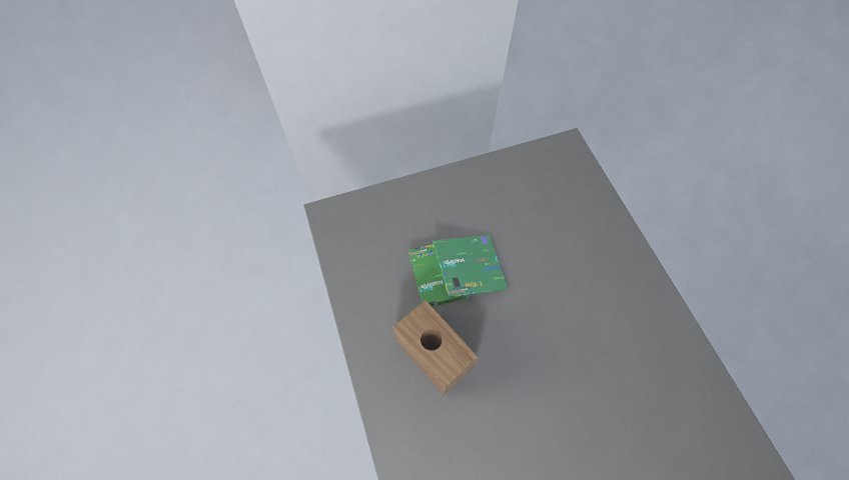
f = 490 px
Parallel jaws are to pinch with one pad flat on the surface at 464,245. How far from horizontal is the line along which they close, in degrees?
Approx. 76°.
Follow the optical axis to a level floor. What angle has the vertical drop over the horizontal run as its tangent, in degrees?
Approx. 63°.
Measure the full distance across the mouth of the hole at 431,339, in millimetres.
Approx. 29 mm.
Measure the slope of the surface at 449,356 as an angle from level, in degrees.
Approx. 0°.
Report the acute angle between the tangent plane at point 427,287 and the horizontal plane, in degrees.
Approx. 0°.
